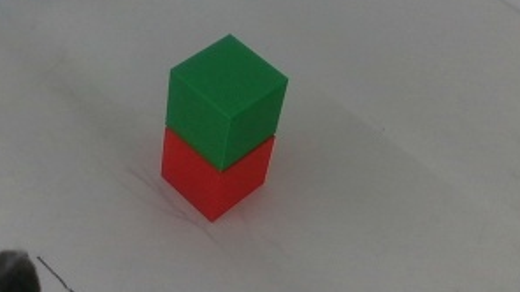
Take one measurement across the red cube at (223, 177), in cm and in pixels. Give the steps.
True span ≈ 6.8 cm
Opposite edges: (161, 173), (265, 180)
Span in pixels = √((265 − 161)² + (180 − 173)²) = 104 px
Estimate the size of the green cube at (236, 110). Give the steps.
True span ≈ 7.0 cm
Opposite edges: (182, 63), (267, 137)
Span in pixels = √((267 − 182)² + (137 − 63)²) = 113 px
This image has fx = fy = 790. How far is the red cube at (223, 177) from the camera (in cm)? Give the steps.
Depth = focal length × true span / span in pixels = 790 × 6.8 / 104 = 51.7 cm
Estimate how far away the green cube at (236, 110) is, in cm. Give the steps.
Depth = focal length × true span / span in pixels = 790 × 7.0 / 113 = 48.9 cm
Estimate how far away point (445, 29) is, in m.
0.674
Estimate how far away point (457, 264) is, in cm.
51.5
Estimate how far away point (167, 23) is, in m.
0.631
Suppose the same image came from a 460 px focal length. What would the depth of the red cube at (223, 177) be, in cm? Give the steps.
Depth = focal length × true span / span in pixels = 460 × 6.8 / 104 = 30.1 cm
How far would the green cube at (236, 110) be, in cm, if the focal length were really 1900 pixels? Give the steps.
Depth = focal length × true span / span in pixels = 1900 × 7.0 / 113 = 117.7 cm
